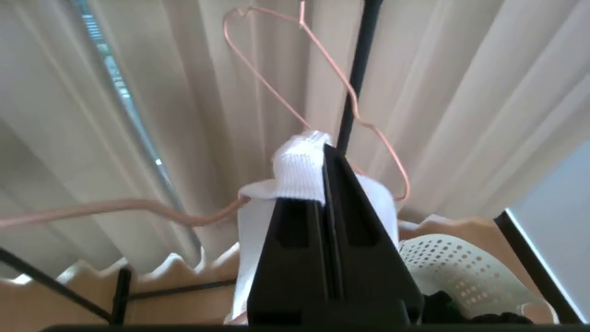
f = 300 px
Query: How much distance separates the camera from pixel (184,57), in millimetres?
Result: 620 mm
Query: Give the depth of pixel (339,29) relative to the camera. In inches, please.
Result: 23.3 in
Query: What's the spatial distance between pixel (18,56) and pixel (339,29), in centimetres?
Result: 59.5 cm
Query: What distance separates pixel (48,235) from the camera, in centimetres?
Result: 101.0 cm
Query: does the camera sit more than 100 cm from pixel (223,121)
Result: no
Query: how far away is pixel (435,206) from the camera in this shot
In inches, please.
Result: 51.0 in
